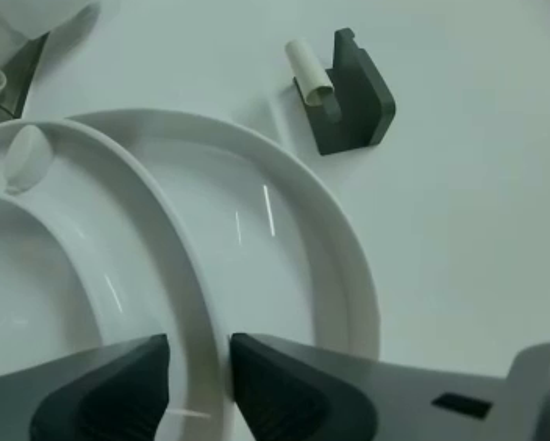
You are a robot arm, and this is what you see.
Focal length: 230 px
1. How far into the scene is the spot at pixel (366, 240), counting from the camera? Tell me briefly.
The estimated depth of the spot at pixel (366, 240) from the camera is 15 inches.
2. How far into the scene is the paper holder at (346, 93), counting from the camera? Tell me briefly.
The estimated depth of the paper holder at (346, 93) from the camera is 15 inches.
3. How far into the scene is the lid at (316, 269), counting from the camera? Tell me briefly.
The estimated depth of the lid at (316, 269) from the camera is 7 inches.
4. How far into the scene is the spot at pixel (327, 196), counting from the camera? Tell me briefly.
The estimated depth of the spot at pixel (327, 196) from the camera is 6 inches.
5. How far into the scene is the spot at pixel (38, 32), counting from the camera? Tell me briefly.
The estimated depth of the spot at pixel (38, 32) from the camera is 16 inches.
